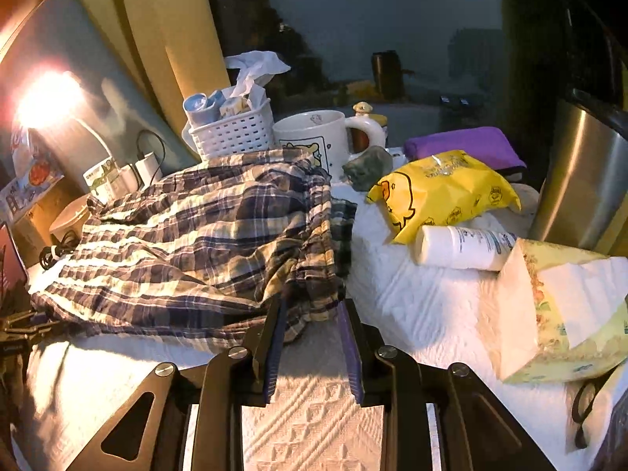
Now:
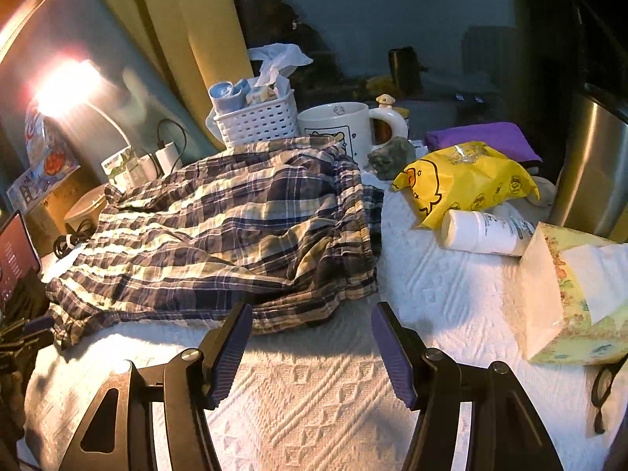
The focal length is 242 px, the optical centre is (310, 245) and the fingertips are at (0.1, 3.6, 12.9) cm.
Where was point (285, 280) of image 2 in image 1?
[252, 302]
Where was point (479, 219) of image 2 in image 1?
[453, 235]
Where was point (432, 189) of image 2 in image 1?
[405, 203]
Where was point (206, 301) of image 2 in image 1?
[179, 319]
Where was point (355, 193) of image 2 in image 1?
[322, 211]
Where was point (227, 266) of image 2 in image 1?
[198, 285]
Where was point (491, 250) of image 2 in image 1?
[466, 266]
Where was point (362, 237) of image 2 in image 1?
[326, 260]
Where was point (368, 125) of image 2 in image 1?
[345, 135]
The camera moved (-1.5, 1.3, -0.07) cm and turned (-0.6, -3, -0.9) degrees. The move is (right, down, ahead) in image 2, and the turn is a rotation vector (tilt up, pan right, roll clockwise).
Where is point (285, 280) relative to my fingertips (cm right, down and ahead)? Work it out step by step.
Same point in image 1: (252, 302)
Lens distortion: too large to triangulate
Estimated depth ~ 15.3 cm
Right of the camera = (x - centre x) * depth / focal length = (285 - 310) * 15.3 / 242 = -1.6 cm
Down from the camera = (y - centre y) * depth / focal length = (280 - 245) * 15.3 / 242 = 2.2 cm
From the fingertips = (right, down, depth) - fingertips = (-1.6, 2.2, 15.3) - (0.1, 3.6, 12.9) = (-1.7, -1.4, 2.4) cm
If I closed now, would that point be between the fingertips? no
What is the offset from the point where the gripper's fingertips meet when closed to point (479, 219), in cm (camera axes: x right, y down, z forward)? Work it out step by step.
Same point in image 1: (453, 235)
Lens distortion: too large to triangulate
Estimated depth ~ 15.7 cm
Right of the camera ~ 13.4 cm
Down from the camera ~ -2.1 cm
From the fingertips = (right, down, depth) - fingertips = (13.4, -2.1, 15.7) - (0.1, 3.6, 12.9) = (13.3, -5.7, 2.8) cm
If I closed now, would that point be between the fingertips? no
